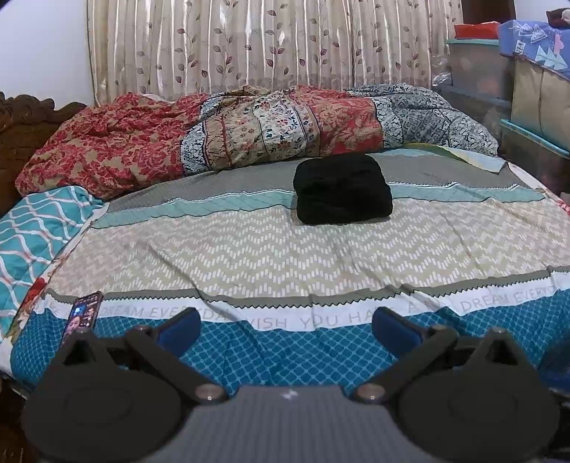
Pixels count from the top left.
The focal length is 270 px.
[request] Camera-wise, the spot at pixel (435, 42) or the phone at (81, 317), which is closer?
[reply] phone at (81, 317)
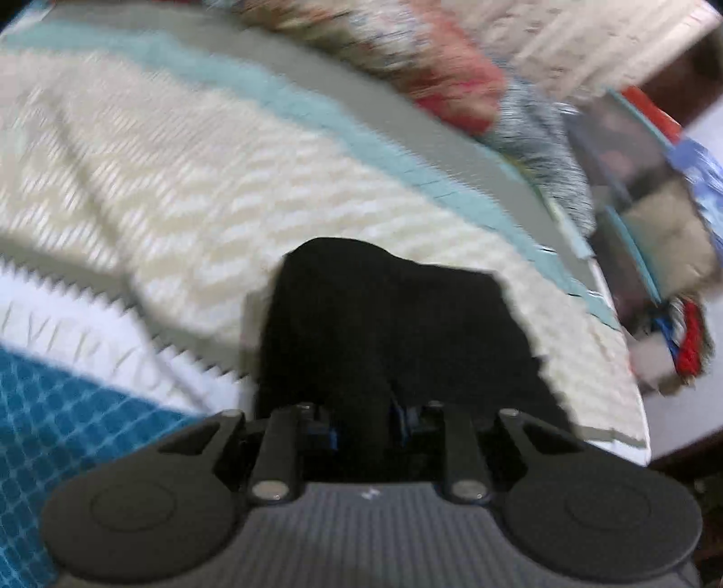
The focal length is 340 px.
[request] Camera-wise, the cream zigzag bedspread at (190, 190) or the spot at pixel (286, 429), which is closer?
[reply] spot at pixel (286, 429)
